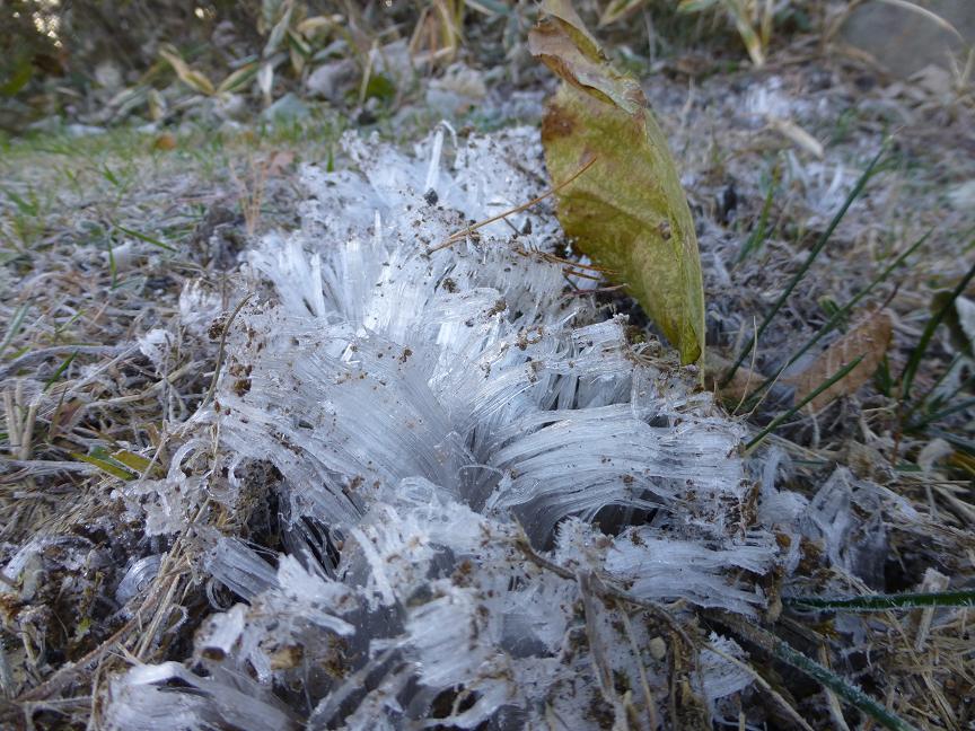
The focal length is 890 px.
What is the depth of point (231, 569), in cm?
17.0
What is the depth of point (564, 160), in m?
0.24
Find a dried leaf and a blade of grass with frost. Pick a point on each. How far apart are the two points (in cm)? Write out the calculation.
Dried leaf: pixel (844, 354), depth ≈ 26.5 cm
Blade of grass with frost: pixel (807, 263), depth ≈ 23.8 cm
Difference in the image plane ≈ 3.2 cm
Depth difference = 26.5 - 23.8 = 2.7 cm
Straight-line distance = sqrt(difference in the image plane^2 + depth difference^2) = sqrt(3.2^2 + 2.7^2) = 4.2 cm
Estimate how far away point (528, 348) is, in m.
0.19
